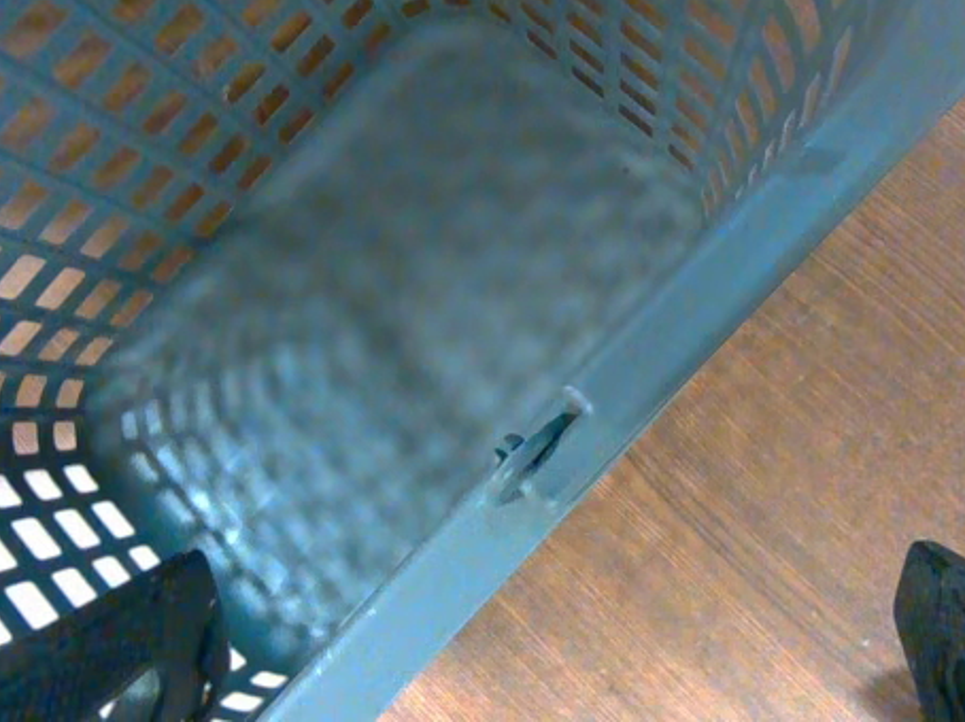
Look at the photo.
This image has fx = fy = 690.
L/R of the grey basket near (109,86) w.r.t. gripper: left
the grey basket approach depth from the jaw tips (cm): 24
vertical error from the gripper axis to the grey basket, wrist view (cm; positive means up): +4
